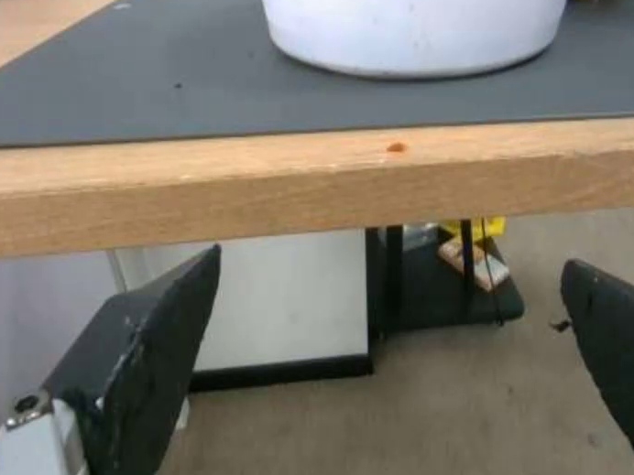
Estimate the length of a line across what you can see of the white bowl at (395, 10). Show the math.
Actual span ~ 16.9 cm
Edges: (265, 10), (562, 10)
Apparent span = 562 - 265 = 297 px
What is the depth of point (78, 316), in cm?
97.8
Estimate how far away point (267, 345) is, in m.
1.104
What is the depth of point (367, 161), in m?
0.183
